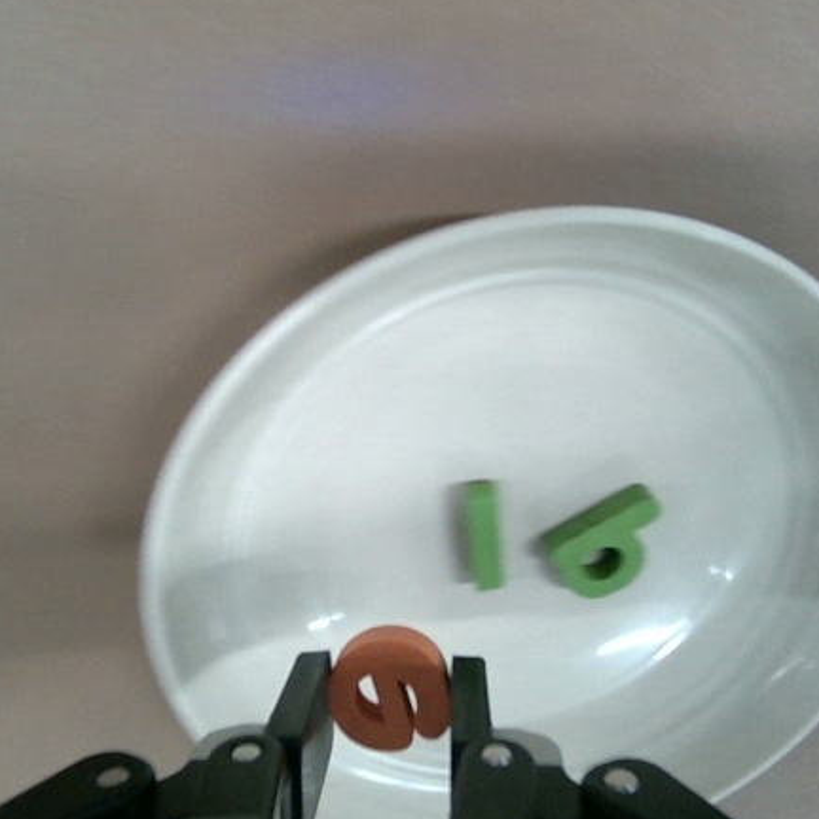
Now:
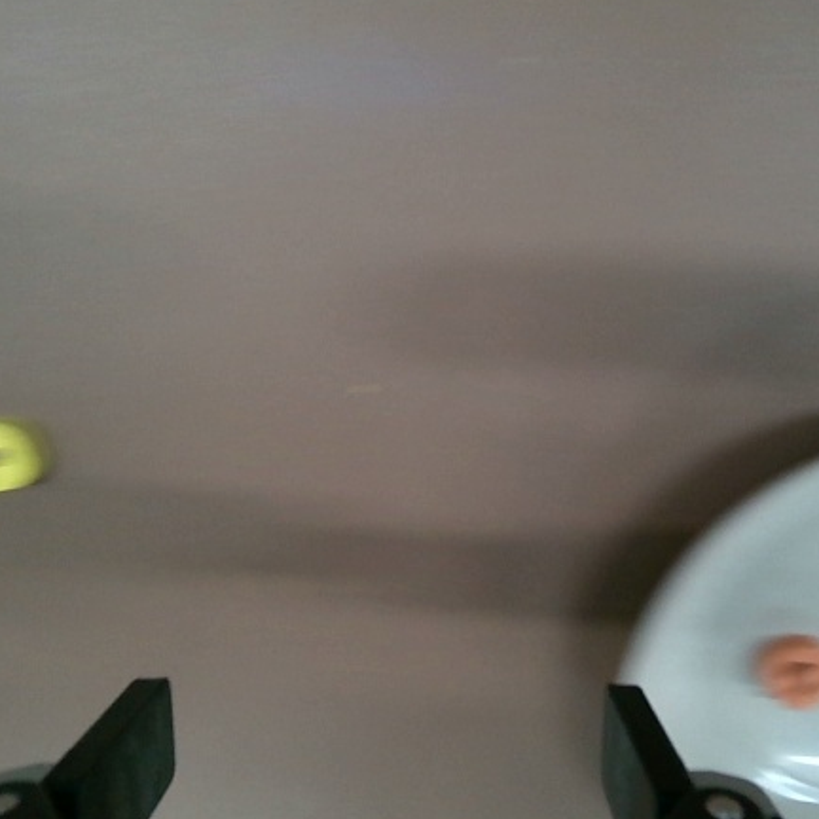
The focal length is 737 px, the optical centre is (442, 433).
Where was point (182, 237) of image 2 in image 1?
out of view
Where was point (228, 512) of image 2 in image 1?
out of view
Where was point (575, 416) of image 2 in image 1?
[0, 290]
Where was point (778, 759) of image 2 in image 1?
hidden
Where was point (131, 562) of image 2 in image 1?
out of view
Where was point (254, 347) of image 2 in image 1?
out of view
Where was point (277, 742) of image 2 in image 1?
out of view
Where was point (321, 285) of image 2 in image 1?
out of view
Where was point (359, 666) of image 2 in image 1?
out of view
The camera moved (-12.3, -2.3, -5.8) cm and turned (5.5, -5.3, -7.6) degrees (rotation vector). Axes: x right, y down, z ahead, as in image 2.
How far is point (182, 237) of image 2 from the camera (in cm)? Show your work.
Match in image 1: out of view, so can't triangulate
Estimated depth ≈ 21.9 cm
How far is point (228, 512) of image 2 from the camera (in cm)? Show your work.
Match in image 1: out of view, so can't triangulate
Estimated depth ≈ 24.8 cm
